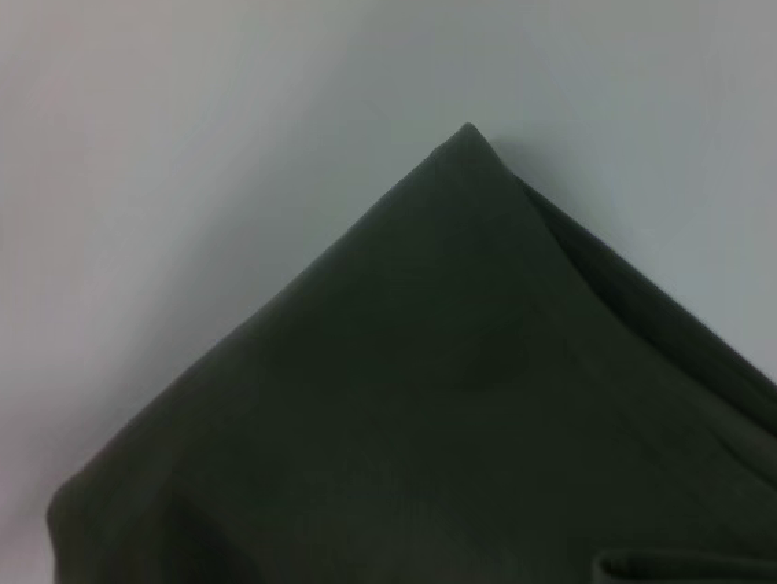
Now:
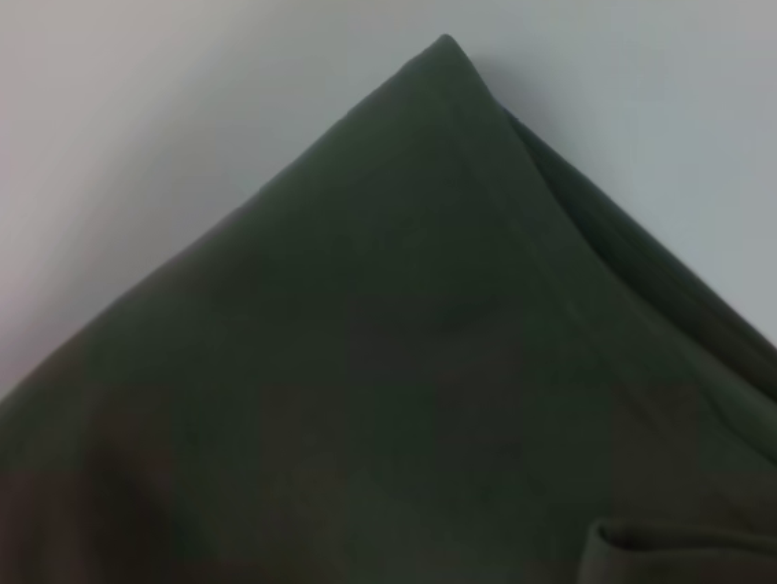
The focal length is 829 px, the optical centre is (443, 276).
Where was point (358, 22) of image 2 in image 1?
[391, 111]
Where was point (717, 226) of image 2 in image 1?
[720, 278]
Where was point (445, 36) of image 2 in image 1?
[468, 124]
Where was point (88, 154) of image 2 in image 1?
[161, 239]
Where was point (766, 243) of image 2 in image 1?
[766, 292]
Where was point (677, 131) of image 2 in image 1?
[679, 194]
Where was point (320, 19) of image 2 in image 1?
[357, 111]
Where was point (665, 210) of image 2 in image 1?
[672, 266]
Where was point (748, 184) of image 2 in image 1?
[747, 239]
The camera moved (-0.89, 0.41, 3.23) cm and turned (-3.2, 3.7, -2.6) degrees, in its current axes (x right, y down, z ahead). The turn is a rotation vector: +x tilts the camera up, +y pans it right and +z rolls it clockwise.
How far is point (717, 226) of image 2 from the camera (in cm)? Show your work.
In image 1: (720, 278)
Lens distortion: small
With the camera's turn undone = (720, 278) rotated by (3.2, -3.7, 2.6) degrees = (663, 243)
Parallax in x = 663 - 717 = -54 px
Pixels from centre = 663 - 443 = 220 px
Depth = (focal length × move right - pixels from centre × move ahead) / parallax = (829 × (-0.89) - 220 × 3.23) / (-54) = (-737.81 - 710.6) / (-54) = -1448.41 / (-54) = 26.8 cm
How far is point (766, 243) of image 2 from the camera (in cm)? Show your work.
In image 1: (766, 292)
Lens distortion: small
With the camera's turn undone = (766, 292) rotated by (3.2, -3.7, 2.6) degrees = (706, 259)
Parallax in x = 706 - 766 = -60 px
Pixels from centre = 706 - 443 = 263 px
Depth = (focal length × move right - pixels from centre × move ahead) / parallax = (829 × (-0.89) - 263 × 3.23) / (-60) = (-737.81 - 849.49) / (-60) = -1587.3 / (-60) = 26.5 cm
